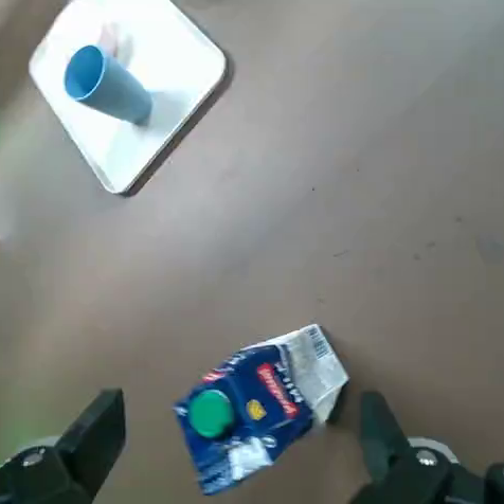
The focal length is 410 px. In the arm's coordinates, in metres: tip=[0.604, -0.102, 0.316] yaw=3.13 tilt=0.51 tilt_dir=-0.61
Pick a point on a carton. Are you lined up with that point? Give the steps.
Carton: pixel (261, 403)
Spot straight below the gripper: (384, 343)
Gap right in the image ≈ -0.062 m
Gap up in the image ≈ -0.034 m
Image right, in the arm's axes = (cos(yaw), sin(yaw)) = (cos(3.13), sin(3.13)) = (-1.000, 0.012)
Image up, in the arm's axes = (-sin(yaw), cos(yaw)) = (-0.012, -1.000)
Move = gap right · image right + gap up · image up = -0.062 · (-1.000, 0.012) + (-0.034) · (-0.012, -1.000) = (0.062, 0.033) m
New position = tip + move = (0.604, -0.102) + (0.062, 0.033) = (0.666, -0.069) m
Length of the move = √(0.062² + 0.033²) = 0.070 m
Lined up (within 0.02 m)? 0.070 ≥ 0.02, so no
